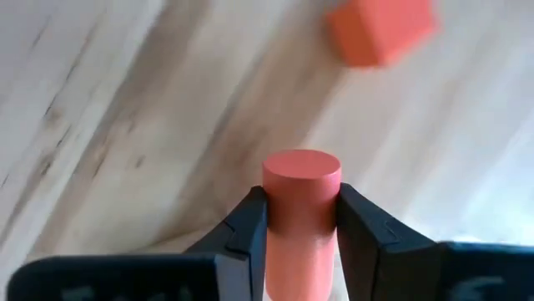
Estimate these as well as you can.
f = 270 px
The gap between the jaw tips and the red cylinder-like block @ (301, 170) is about 2.3 cm.
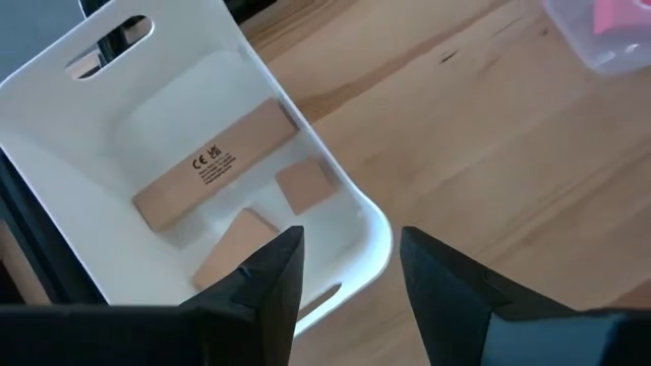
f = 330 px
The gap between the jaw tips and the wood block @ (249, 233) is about 14.0 cm.
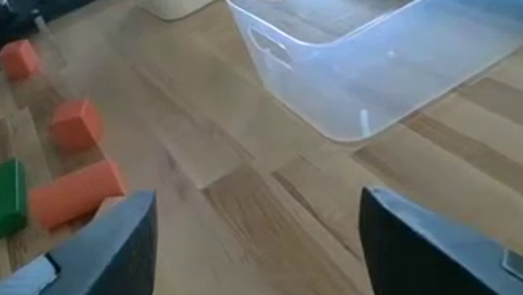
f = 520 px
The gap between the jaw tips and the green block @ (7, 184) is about 32.9 cm.
